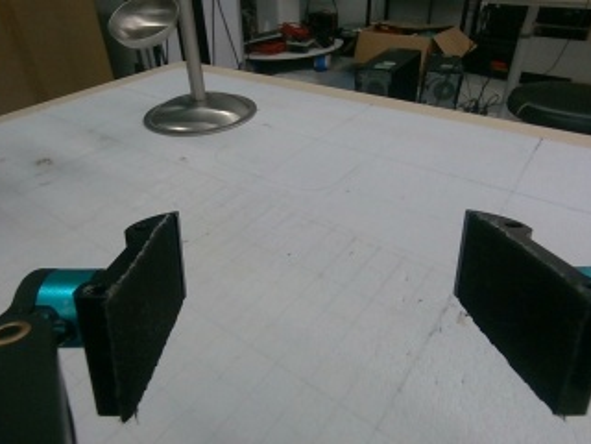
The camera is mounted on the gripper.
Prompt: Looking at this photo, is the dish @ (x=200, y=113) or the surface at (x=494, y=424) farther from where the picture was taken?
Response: dish @ (x=200, y=113)

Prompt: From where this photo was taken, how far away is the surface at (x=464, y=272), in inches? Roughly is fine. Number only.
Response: 4

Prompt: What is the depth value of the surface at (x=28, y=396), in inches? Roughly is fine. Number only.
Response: 2

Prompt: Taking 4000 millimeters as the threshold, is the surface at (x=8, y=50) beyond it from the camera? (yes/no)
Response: No.

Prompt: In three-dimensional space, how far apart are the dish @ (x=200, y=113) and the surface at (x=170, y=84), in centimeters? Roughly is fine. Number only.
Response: 18

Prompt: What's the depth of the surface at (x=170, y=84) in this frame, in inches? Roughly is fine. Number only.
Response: 25

